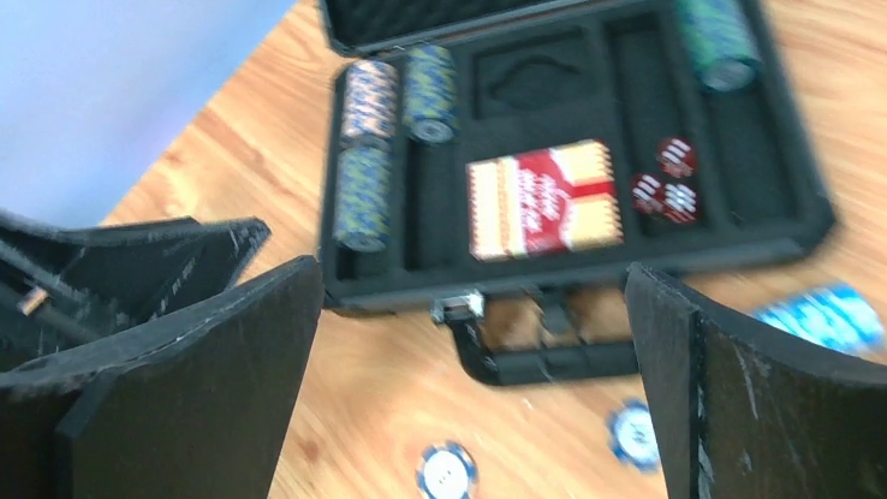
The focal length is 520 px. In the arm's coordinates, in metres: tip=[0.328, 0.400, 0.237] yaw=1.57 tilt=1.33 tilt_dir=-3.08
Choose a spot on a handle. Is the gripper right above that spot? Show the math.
Handle: pixel (530, 356)
Spot straight below the gripper: (568, 367)
Error right in the picture ≈ -0.023 m
Error up in the picture ≈ 0.008 m
Picture right, in the arm's axes = (cos(yaw), sin(yaw)) = (cos(1.57), sin(1.57)) = (0.001, 1.000)
Picture up, in the arm's axes = (-sin(yaw), cos(yaw)) = (-1.000, 0.001)
Move = error right × picture right + error up × picture up = -0.023 × (0.001, 1.000) + 0.008 × (-1.000, 0.001) = (-0.008, -0.023) m
New position = tip + move = (0.328, 0.400) + (-0.008, -0.023) = (0.320, 0.377) m
Length of the move = √((-0.008)² + (-0.023)²) = 0.024 m
Lined up (within 0.02 m)? 0.024 ≥ 0.02, so no
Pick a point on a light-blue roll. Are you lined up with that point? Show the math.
Light-blue roll: pixel (822, 319)
Spot straight below the gripper: (568, 367)
Error right in the picture ≈ 0.144 m
Error up in the picture ≈ 0.017 m
Picture right, in the arm's axes = (cos(yaw), sin(yaw)) = (cos(1.57), sin(1.57)) = (0.001, 1.000)
Picture up, in the arm's axes = (-sin(yaw), cos(yaw)) = (-1.000, 0.001)
Move = error right × picture right + error up × picture up = 0.144 × (0.001, 1.000) + 0.017 × (-1.000, 0.001) = (-0.017, 0.144) m
New position = tip + move = (0.328, 0.400) + (-0.017, 0.144) = (0.311, 0.544) m
Length of the move = √((-0.017)² + 0.144²) = 0.145 m
Lined up (within 0.02 m)? 0.145 ≥ 0.02, so no
